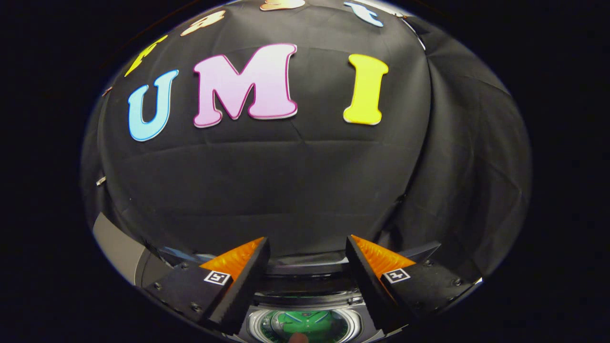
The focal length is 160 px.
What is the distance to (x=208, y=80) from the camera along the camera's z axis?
33.9 cm

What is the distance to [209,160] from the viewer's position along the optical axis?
0.486 meters

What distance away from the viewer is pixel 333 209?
2.181ft

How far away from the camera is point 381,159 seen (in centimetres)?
58.7

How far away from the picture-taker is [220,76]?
0.345 m

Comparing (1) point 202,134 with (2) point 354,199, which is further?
(2) point 354,199

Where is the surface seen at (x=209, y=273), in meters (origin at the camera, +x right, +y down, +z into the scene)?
(-0.063, 0.070, 0.065)

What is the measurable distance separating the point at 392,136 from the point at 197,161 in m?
0.767

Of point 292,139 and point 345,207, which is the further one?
point 345,207

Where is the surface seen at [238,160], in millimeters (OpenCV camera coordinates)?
(-243, -69, 507)

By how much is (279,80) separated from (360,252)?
0.530 metres

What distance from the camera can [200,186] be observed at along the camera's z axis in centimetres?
52.1

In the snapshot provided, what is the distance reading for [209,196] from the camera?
0.547 metres

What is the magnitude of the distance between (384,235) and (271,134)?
87.0 cm

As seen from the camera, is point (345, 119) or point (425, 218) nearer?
point (345, 119)

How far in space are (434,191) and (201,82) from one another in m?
1.050

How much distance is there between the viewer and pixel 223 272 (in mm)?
76
